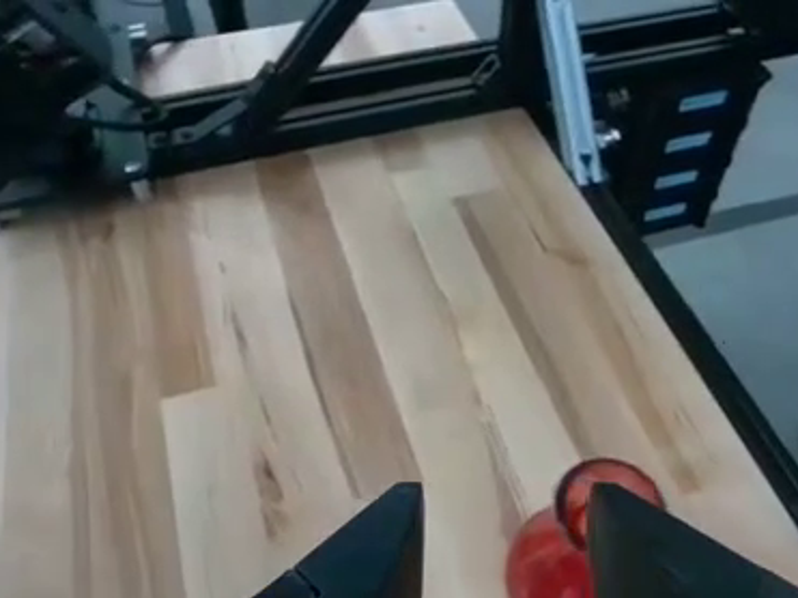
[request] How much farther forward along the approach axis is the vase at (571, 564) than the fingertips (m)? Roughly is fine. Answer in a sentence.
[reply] Looking down the gripper's axis, the fingertips are behind the vase at (571, 564) by 0.16m.
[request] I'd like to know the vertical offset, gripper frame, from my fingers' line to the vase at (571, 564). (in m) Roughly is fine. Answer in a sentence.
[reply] On the wrist cam picture, the vase at (571, 564) is away from where the fingers aim, vertically, by 0.12m down.
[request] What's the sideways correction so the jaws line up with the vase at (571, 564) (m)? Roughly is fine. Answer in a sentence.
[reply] The lateral shift required before the jaws line up with the vase at (571, 564) is 0.04m right.
